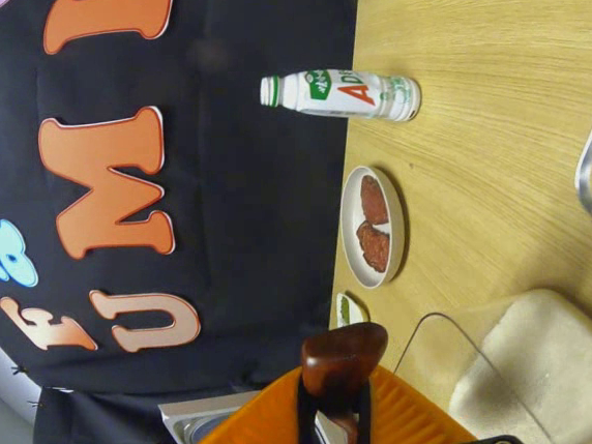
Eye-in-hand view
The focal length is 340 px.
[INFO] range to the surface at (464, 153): 28 cm
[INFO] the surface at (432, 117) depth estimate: 32 cm
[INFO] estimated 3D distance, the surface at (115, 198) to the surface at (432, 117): 61 cm
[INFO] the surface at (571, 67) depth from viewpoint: 13 cm
